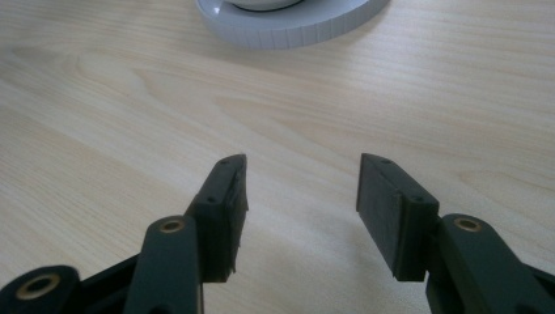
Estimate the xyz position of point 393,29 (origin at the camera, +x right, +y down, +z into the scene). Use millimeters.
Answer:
(79, -87, 192)

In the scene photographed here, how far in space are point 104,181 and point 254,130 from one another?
0.094 m

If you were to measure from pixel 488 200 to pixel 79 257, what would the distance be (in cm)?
19.7

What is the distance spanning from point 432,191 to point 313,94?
85mm

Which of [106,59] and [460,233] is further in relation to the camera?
[106,59]

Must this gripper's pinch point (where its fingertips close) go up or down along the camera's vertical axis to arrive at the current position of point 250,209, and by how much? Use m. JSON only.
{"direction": "down", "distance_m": 0.020}

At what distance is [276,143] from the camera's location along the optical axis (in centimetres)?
16.0

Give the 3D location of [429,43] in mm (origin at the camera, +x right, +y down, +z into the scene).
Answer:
(97, -72, 179)

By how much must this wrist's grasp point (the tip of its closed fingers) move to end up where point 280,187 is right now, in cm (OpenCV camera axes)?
(-0.7, 0.9, 3.2)

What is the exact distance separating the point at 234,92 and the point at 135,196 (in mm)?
87

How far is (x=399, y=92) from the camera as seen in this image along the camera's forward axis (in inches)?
6.42

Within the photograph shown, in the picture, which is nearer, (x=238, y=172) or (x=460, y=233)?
(x=460, y=233)

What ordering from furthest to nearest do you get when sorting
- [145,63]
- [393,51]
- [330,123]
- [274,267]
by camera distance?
[145,63]
[393,51]
[330,123]
[274,267]

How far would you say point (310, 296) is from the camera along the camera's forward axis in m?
0.116

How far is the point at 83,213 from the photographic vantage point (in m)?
0.157

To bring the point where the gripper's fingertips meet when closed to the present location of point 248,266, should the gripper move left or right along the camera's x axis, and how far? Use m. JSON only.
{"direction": "left", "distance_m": 0.022}

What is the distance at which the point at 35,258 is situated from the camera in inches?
5.80

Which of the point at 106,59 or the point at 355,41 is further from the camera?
the point at 106,59

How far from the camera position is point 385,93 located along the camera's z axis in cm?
16.4

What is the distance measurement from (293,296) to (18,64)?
0.308m

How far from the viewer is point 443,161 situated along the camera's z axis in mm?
136

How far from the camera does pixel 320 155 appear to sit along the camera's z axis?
151mm

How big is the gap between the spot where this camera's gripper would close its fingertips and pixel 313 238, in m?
0.035

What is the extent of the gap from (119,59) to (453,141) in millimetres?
245

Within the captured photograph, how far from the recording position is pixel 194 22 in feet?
0.788

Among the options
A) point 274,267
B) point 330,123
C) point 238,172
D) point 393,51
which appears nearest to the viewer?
point 238,172

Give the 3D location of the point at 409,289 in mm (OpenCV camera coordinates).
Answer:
(52, 52, 111)
